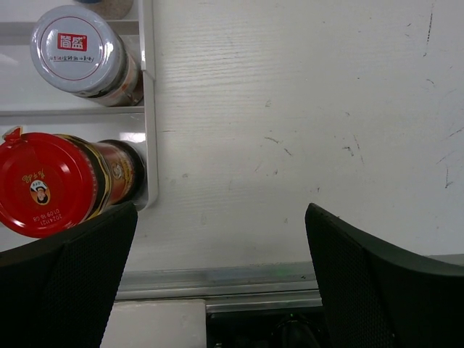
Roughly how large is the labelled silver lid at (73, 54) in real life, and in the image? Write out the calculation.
True span: about 5.9 cm
Endpoints: (57, 88), (94, 13)
Span in the image = sqrt((94 - 57)^2 + (88 - 13)^2) = 84 px
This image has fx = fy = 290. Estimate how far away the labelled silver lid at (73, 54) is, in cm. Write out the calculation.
Distance from the camera = focal length * true span / span in the image = 290 * 5.9 / 84 = 20.4 cm
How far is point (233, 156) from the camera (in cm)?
31.0
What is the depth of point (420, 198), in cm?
31.8
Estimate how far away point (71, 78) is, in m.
0.203
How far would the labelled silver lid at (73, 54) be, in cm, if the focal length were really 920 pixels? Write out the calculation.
Distance from the camera = focal length * true span / span in the image = 920 * 5.9 / 84 = 64.6 cm
